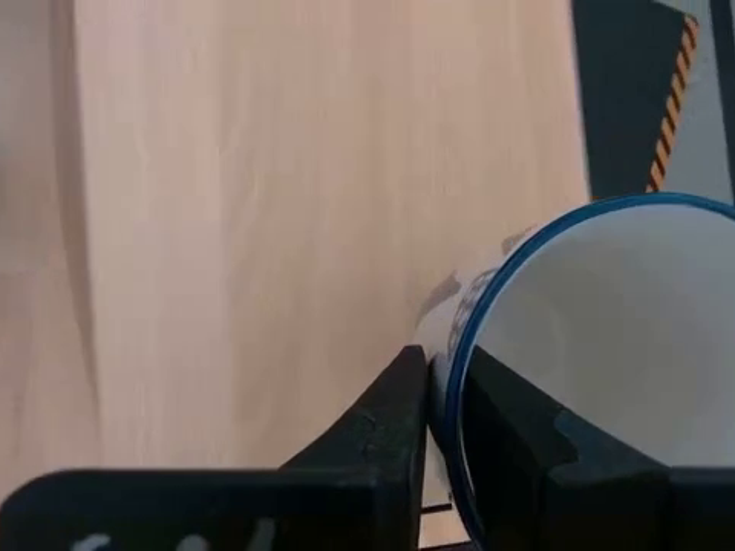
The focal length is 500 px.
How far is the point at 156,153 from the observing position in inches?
7.45

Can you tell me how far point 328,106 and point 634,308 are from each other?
134 mm

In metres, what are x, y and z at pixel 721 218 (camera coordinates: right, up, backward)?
(0.078, 0.013, -0.104)

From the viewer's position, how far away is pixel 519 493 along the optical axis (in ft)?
0.221

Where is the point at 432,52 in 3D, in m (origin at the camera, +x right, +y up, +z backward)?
(0.027, 0.092, -0.203)

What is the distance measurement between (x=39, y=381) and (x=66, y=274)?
6.8 cm

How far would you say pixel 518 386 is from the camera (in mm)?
82

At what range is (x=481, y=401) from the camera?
3.27 inches

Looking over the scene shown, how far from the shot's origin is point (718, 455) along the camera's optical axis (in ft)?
0.378

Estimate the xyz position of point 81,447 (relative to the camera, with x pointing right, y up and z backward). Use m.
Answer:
(-0.176, -0.107, -0.317)

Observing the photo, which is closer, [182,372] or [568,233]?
[568,233]

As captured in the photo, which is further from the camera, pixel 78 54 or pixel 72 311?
pixel 72 311

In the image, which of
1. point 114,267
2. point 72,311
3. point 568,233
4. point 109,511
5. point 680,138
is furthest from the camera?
point 680,138

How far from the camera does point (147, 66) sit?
0.627 feet

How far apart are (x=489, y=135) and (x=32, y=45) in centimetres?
30.4

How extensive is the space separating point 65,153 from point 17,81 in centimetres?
5.3

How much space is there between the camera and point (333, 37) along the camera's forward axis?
0.199m

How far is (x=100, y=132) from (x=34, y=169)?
17.7cm

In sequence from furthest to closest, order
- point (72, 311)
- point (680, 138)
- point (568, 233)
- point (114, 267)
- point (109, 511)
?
1. point (680, 138)
2. point (72, 311)
3. point (114, 267)
4. point (568, 233)
5. point (109, 511)

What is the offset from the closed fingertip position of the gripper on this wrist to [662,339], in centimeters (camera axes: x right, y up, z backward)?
(6.2, 0.2, -2.1)

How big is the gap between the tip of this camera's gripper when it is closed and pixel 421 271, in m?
0.091

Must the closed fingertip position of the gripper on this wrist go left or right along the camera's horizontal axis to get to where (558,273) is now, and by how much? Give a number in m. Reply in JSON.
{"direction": "right", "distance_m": 0.035}

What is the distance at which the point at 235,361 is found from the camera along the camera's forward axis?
0.187 meters

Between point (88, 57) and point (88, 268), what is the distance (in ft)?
0.256

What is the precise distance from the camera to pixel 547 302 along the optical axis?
14.3 centimetres

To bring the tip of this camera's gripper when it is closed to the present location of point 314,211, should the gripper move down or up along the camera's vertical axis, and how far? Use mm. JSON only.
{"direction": "up", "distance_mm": 44}

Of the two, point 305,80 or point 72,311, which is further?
point 72,311
